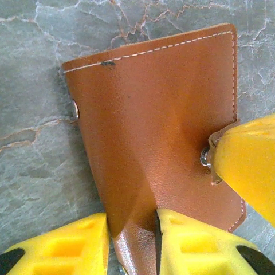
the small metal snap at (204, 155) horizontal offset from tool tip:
3 centimeters to the right
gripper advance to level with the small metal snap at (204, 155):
2 centimeters
